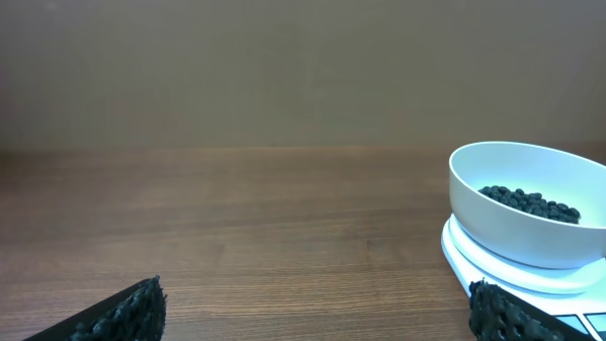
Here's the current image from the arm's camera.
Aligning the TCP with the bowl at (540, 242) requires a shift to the right.
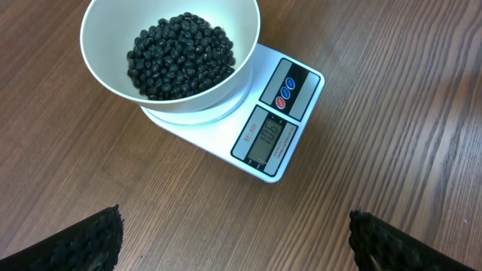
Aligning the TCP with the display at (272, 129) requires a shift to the right.
